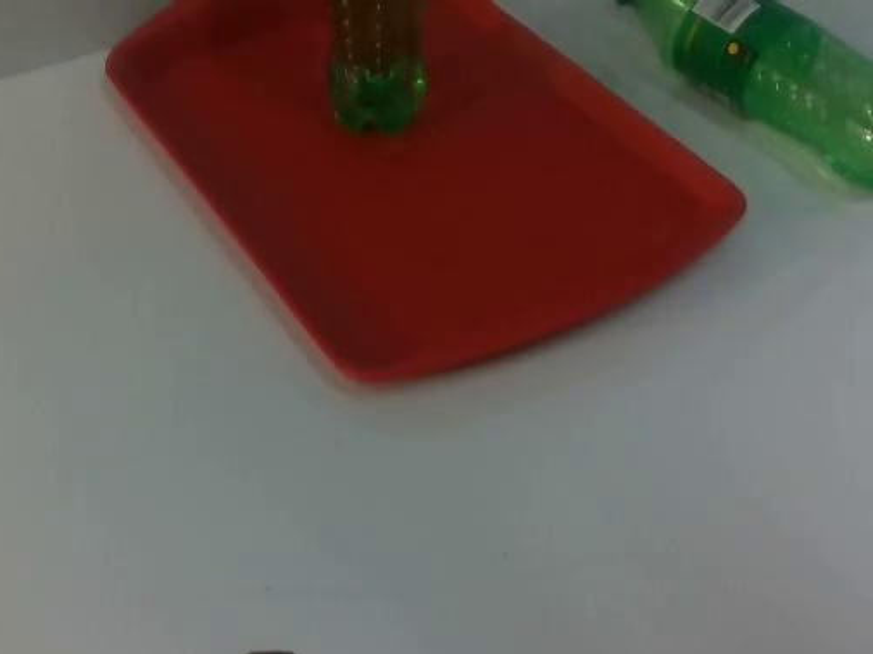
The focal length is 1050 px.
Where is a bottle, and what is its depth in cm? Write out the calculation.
Position in the image: (376, 68)
Endpoints: (330, 65), (423, 65)
Apparent size = 423 - 330 = 93 px
Physical size: about 5.6 cm
Depth = focal length * physical size / apparent size = 1050 * 5.6 / 93 = 63.2 cm
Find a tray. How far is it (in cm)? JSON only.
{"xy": [449, 242], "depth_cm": 58.7}
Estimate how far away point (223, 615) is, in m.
0.447
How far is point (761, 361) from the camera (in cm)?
52.8
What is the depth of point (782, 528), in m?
0.465
